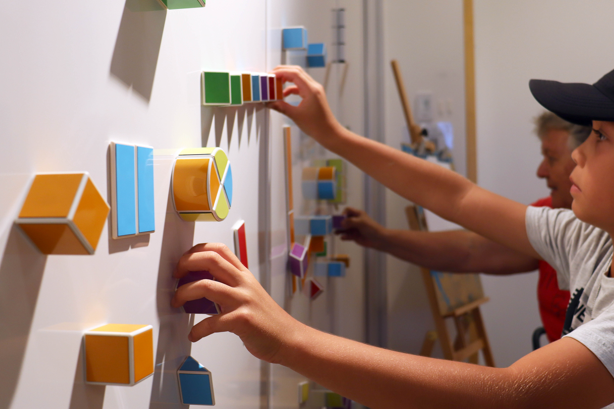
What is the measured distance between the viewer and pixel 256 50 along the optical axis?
29.9 inches

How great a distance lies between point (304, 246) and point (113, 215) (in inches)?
25.8

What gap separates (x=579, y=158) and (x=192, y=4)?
602mm

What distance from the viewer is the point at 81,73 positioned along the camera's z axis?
14.1 inches

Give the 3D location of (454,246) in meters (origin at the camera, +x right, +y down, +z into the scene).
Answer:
(0.45, 0.13, 1.66)

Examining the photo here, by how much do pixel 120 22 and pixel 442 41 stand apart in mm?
2128

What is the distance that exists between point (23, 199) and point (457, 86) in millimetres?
2237

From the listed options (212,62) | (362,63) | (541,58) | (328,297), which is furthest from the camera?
(541,58)

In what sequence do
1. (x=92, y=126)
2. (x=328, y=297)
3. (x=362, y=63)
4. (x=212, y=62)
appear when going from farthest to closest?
(x=362, y=63)
(x=328, y=297)
(x=212, y=62)
(x=92, y=126)

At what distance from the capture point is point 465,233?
5.58 ft

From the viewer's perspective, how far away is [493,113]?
246 centimetres

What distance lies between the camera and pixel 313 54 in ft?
3.47

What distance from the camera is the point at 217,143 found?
0.62 meters

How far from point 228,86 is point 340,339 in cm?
28

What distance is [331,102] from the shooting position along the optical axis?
1270 millimetres

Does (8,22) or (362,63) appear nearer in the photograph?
(8,22)

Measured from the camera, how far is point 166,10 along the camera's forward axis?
481mm

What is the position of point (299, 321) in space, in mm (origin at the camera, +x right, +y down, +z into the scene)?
(-10, 151, 698)

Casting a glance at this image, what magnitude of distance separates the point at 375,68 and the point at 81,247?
6.54ft

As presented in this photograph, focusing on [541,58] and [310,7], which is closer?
[310,7]

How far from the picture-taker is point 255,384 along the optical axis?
77 cm

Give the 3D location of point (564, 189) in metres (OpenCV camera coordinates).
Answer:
(0.76, -0.04, 1.59)

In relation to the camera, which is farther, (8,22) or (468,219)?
(468,219)
